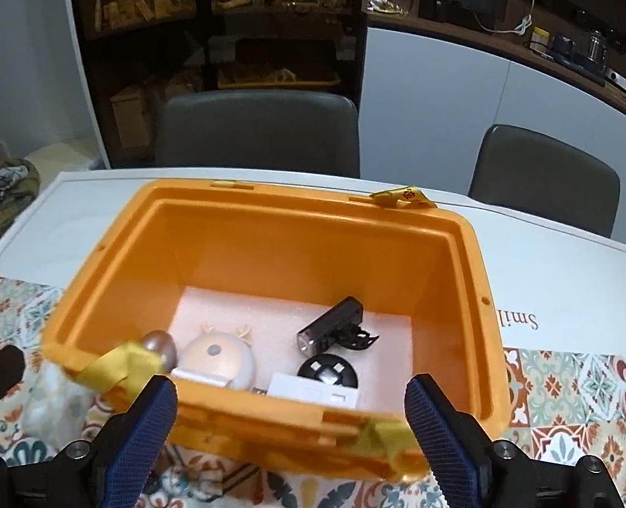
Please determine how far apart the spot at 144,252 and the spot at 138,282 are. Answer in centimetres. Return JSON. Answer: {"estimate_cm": 2.7}
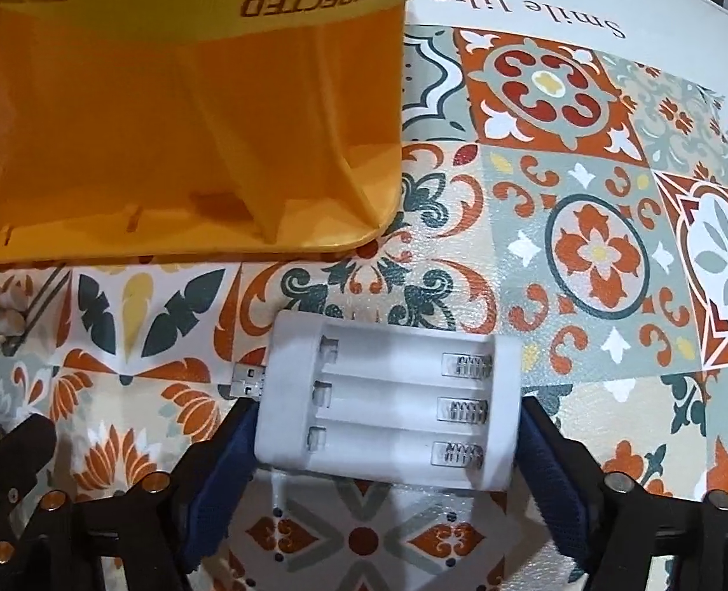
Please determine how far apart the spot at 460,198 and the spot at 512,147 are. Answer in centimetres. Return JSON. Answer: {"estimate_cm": 4.0}
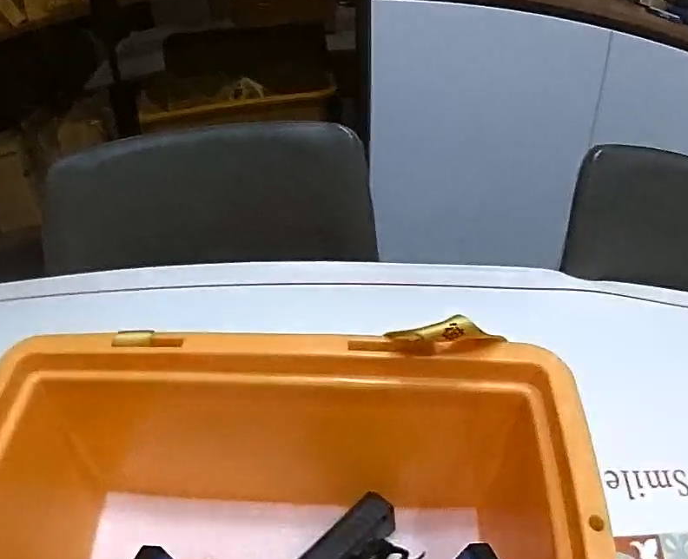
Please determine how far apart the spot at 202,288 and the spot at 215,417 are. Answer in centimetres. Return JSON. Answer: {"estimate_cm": 27.3}
